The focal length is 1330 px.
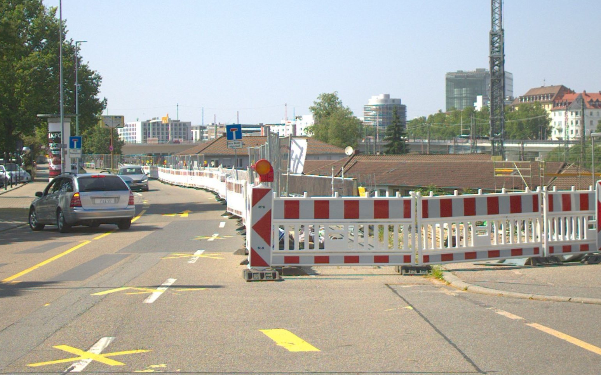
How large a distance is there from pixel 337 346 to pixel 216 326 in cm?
173

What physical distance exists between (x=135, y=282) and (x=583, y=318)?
6.36 m

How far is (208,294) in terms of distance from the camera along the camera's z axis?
1522 cm

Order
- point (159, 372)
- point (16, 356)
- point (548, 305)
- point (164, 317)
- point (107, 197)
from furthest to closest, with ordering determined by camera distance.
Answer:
point (107, 197) > point (548, 305) > point (164, 317) > point (16, 356) > point (159, 372)

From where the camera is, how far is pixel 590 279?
649 inches

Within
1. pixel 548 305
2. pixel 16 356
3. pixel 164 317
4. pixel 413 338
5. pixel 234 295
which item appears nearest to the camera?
pixel 16 356

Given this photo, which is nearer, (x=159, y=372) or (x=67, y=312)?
(x=159, y=372)

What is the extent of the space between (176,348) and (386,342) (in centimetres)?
177

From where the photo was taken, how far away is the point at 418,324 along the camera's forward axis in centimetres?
1241

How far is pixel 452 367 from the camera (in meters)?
9.82

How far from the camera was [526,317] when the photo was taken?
12.8 metres

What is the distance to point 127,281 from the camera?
16835mm

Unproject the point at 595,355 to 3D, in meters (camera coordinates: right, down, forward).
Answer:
(2.27, 1.28, 10.25)

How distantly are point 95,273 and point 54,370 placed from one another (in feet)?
28.8

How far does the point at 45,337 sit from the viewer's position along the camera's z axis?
1154cm

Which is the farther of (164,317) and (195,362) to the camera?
(164,317)

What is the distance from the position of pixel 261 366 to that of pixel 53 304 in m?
5.09

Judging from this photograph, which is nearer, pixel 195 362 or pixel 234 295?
pixel 195 362

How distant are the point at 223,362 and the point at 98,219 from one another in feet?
69.3

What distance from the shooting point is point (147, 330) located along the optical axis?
1192cm

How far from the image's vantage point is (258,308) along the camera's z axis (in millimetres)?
13731

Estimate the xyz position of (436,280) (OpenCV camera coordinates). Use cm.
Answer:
(175, 120, 1722)

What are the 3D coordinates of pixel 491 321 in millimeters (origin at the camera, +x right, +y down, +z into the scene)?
(1807, 1257, 12600)
